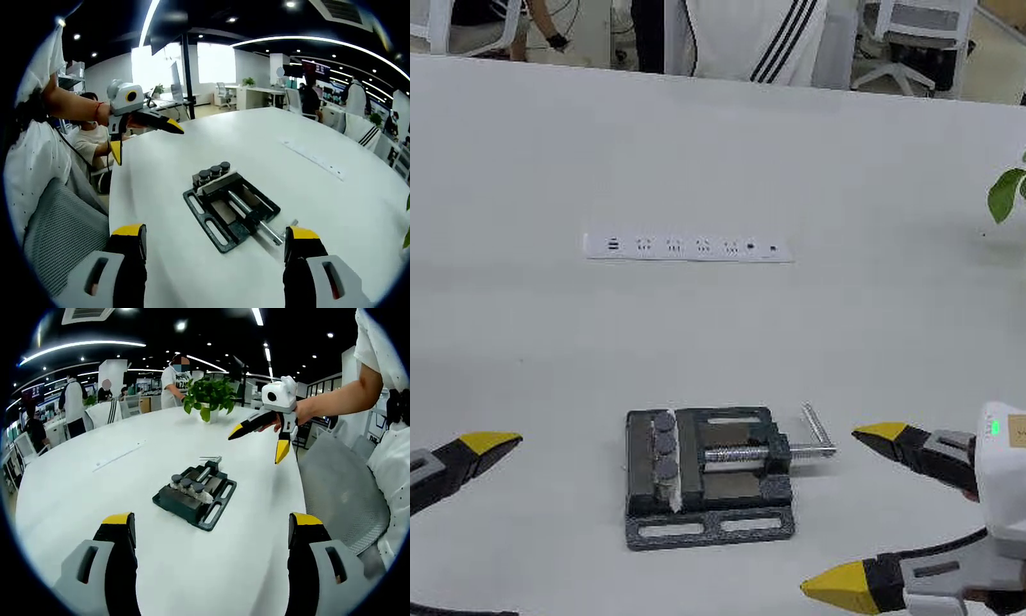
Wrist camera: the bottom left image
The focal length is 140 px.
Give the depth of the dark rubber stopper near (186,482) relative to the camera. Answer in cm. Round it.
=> 23
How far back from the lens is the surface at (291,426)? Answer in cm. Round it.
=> 24
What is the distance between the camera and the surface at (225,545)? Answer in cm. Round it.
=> 19
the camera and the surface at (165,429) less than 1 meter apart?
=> Yes.
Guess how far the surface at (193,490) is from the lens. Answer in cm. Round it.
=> 22
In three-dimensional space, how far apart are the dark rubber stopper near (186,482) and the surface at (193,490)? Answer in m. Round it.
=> 0.02
